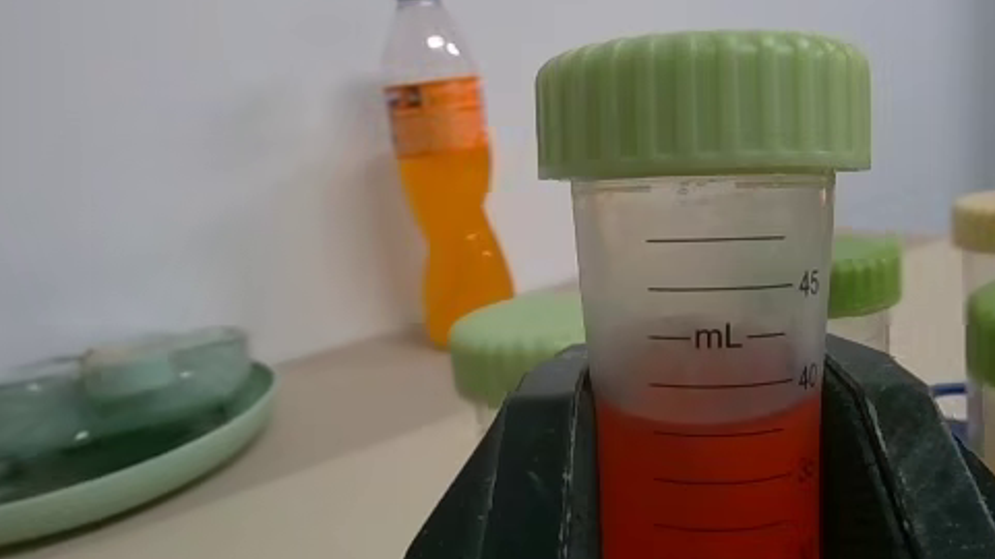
Before I pick it up, is the light green screw cap at pixel (665, 104) wider than 0.029m? Yes or no? Answer: No.
Longest visible extent of the light green screw cap at pixel (665, 104)? Answer: It's about 0.03m long.
Let me know the depth of the light green screw cap at pixel (665, 104). Answer: The depth is 0.07m.
